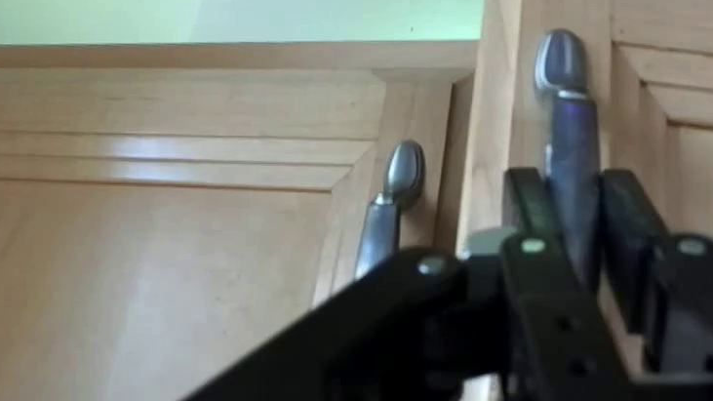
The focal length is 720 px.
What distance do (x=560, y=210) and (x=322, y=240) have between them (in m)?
0.140

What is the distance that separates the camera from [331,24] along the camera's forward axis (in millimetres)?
737

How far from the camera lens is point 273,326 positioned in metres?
0.276

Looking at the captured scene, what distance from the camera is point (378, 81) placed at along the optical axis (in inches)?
11.74

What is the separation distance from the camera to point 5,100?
352 mm

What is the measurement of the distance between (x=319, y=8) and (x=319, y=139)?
489 millimetres

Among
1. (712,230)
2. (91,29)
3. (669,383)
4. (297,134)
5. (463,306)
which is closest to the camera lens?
(669,383)

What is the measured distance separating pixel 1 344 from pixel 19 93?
0.383ft

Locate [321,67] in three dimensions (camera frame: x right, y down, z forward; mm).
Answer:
(-15, -60, 324)

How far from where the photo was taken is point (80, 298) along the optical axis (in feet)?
1.005

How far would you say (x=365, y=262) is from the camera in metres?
0.237

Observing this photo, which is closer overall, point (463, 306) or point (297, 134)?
point (463, 306)

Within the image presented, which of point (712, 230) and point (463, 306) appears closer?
point (463, 306)

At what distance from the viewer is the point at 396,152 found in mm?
275

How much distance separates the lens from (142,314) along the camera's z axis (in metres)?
0.295

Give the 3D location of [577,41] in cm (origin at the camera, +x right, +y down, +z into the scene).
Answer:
(6.2, -4.5, 19.3)

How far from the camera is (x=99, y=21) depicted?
65.1cm

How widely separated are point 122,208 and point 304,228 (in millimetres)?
84

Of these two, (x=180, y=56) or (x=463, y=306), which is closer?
(x=463, y=306)

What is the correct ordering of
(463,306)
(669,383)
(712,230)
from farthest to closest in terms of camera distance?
1. (712,230)
2. (463,306)
3. (669,383)

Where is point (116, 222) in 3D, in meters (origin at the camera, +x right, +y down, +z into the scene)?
(-0.099, 0.009, 0.316)

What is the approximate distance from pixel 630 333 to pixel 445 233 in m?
0.123

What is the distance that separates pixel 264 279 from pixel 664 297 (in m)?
0.188
